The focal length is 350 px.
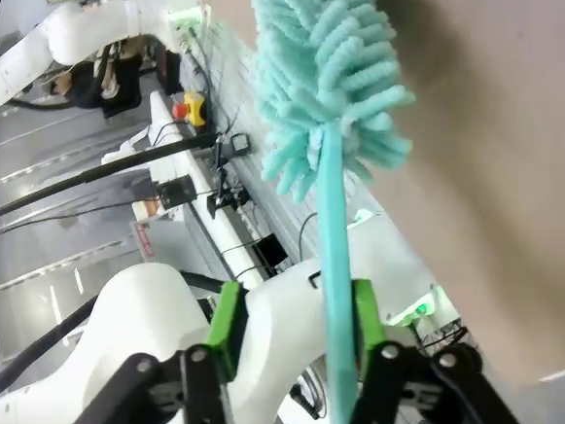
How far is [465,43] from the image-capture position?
0.177 m

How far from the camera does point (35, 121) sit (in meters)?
3.424

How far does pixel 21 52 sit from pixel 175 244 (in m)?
0.791

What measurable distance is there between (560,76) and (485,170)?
82mm

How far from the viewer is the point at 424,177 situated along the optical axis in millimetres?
249

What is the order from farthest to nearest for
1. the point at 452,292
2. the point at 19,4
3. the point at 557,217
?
the point at 19,4
the point at 452,292
the point at 557,217

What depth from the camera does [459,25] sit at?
0.575ft

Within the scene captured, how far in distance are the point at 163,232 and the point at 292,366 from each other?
3.120 feet

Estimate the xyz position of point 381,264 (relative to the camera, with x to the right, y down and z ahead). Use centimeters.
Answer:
(11.8, 6.2, 40.3)

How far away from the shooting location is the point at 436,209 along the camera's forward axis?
9.77 inches

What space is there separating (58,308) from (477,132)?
339.5 centimetres

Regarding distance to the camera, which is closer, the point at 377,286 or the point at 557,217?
the point at 557,217

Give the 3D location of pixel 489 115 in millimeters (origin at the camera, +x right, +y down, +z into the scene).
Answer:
(126, -59, 183)

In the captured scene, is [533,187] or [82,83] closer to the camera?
[533,187]

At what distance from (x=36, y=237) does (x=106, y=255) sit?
792 millimetres

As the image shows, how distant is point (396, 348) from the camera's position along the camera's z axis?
97 millimetres

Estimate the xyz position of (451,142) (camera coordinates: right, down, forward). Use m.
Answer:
(0.114, -0.047, 0.216)

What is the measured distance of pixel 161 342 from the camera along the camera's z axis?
30.3 cm

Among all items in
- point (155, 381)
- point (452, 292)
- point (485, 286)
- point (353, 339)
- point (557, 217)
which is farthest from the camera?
point (452, 292)

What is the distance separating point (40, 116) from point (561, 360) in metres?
4.744

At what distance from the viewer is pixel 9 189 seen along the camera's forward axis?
119.08 inches

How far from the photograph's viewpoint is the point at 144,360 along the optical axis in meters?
0.094

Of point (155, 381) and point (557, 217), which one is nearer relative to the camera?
point (155, 381)
